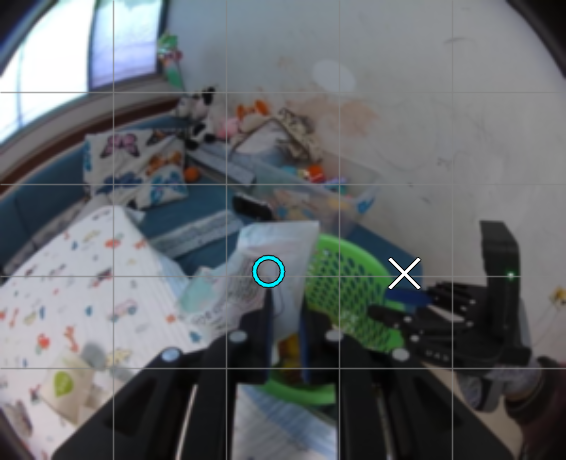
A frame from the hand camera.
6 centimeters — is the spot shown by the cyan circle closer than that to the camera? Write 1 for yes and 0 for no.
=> 0
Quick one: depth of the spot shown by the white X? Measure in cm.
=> 72.8 centimeters
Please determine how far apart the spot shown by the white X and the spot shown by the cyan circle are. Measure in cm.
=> 77.4 centimeters
